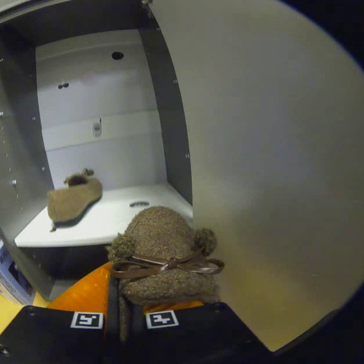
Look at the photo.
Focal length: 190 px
(1) Is it the surface at (100, 161) or the surface at (20, 224) that's farther from the camera? Tell me briefly.
Solution: The surface at (100, 161) is the farther one.
(2) So how far is the surface at (28, 98) from the surface at (20, 224)? Tell me briefly.
Solution: ~37.7cm
(3) What depth would a depth sensor at the camera report for the surface at (28, 98)? Tell me briefly.
Solution: 31.5cm.
